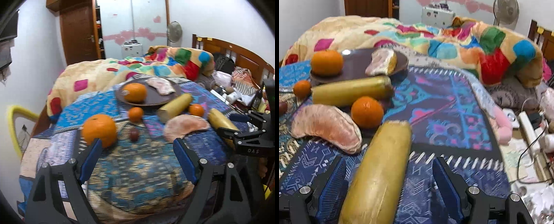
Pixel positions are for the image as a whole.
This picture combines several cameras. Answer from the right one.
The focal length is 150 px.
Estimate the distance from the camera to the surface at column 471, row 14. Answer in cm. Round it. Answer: 167 cm
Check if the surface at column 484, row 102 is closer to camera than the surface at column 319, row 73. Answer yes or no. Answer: No
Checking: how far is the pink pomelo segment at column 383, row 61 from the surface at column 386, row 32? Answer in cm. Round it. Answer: 40 cm
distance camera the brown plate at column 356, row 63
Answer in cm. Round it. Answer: 30 cm
